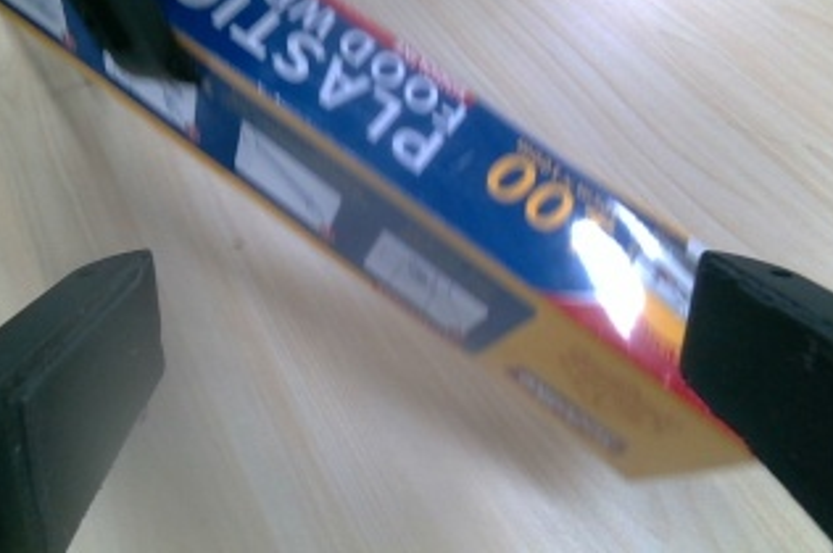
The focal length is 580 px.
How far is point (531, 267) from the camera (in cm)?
14.5
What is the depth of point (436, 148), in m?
0.149
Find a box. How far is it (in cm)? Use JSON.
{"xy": [531, 264], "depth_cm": 14.5}
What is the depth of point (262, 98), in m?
0.149
